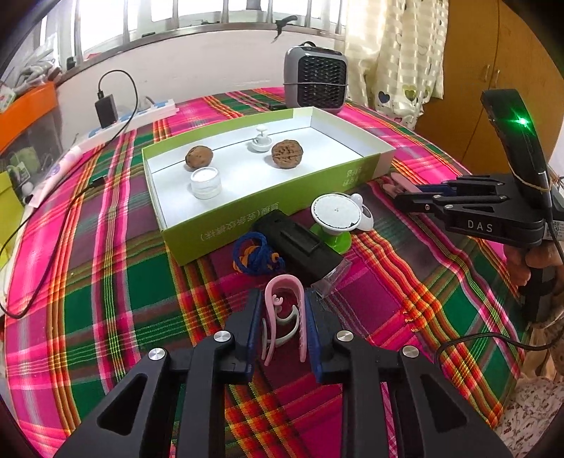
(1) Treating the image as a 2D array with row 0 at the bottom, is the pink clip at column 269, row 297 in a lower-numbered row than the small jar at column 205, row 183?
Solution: yes
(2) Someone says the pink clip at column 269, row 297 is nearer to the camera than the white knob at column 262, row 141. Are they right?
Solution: yes
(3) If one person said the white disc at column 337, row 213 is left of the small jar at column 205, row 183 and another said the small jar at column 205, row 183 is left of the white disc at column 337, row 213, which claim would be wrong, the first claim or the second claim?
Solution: the first claim
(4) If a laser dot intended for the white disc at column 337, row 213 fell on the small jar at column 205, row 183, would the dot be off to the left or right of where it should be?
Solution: left
